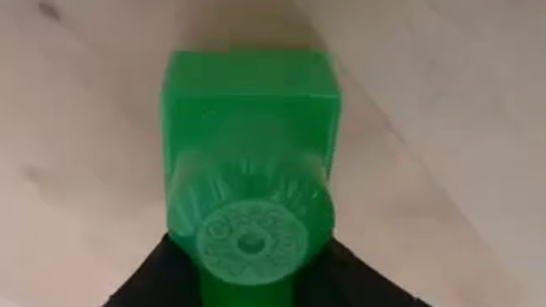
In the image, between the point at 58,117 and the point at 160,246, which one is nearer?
the point at 160,246

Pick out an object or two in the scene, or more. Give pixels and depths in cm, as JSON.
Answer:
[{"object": "small green block", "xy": [250, 138], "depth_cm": 8.4}]

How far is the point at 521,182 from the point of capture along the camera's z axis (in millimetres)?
130

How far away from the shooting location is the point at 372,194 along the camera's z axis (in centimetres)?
13.5

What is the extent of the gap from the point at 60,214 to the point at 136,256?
0.084 feet

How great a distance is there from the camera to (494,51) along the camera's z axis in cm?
10.8

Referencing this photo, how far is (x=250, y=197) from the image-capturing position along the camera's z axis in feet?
0.253

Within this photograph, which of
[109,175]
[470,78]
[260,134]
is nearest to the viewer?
[260,134]

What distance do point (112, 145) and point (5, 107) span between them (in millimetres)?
26

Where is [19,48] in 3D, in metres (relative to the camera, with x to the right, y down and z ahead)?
(-0.054, -0.022, 0.111)

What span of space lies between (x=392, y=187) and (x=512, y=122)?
29 mm

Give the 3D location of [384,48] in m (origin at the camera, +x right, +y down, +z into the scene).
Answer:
(0.021, -0.020, 0.108)

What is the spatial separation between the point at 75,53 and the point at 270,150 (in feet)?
0.179

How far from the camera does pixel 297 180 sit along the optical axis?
79mm

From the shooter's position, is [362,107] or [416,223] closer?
[362,107]

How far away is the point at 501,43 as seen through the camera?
4.19 inches

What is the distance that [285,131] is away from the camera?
89mm

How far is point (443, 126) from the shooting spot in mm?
120
